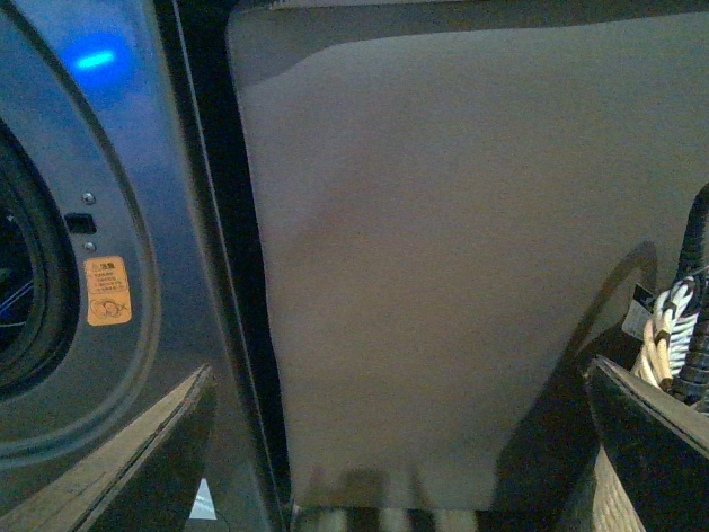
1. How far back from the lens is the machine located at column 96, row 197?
Around 30.1cm.
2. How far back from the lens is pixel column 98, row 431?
Around 41.5cm.
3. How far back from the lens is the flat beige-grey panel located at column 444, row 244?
Around 33.1cm.
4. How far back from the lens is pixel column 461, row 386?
Around 40.7cm.
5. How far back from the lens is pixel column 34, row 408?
Around 41.1cm.
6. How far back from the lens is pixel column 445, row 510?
Around 51.5cm.
